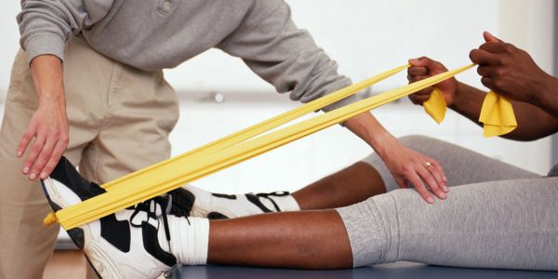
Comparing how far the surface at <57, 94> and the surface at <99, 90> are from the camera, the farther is the surface at <99, 90>.
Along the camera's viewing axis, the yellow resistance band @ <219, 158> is 7.6 feet out.
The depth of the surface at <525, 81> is 8.0 feet.
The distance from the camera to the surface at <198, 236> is 7.8 feet.
